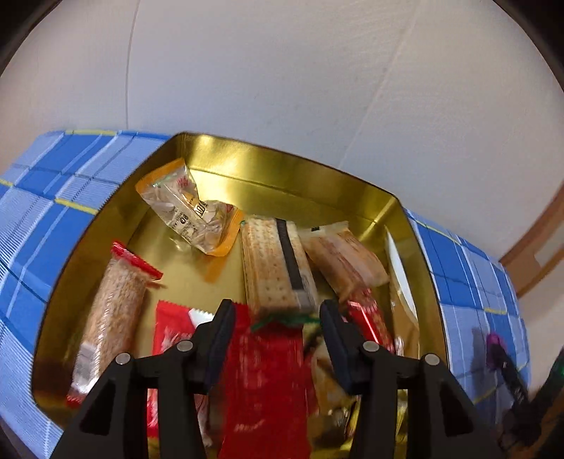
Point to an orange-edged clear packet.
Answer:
(190, 212)

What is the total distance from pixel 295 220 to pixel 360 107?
213mm

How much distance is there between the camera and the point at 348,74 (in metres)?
0.228

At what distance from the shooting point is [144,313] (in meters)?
0.143

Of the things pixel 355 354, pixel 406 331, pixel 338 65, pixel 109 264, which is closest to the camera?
pixel 355 354

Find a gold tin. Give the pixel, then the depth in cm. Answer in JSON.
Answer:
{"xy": [282, 166], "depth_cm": 24.8}

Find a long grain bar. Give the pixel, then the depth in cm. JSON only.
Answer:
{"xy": [113, 311], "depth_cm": 11.1}

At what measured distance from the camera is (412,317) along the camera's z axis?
15.3cm

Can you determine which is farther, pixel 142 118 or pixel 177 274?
pixel 142 118

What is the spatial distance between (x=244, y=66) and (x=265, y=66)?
1.24 inches

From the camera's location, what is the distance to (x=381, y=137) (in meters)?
0.295

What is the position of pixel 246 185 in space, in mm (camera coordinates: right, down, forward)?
(-40, -77, 269)

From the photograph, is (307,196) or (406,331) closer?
(406,331)

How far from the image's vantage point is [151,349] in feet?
0.423

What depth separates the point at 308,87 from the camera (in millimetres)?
254

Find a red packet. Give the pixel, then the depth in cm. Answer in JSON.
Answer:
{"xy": [261, 381], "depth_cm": 11.3}

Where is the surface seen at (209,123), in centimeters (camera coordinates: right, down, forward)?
(-11.6, -20.6, 31.1)

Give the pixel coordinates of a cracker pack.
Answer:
(275, 268)

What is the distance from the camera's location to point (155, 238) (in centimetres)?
19.2

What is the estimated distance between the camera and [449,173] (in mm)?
308

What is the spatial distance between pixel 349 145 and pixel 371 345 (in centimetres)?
33.1

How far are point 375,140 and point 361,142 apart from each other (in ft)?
0.086
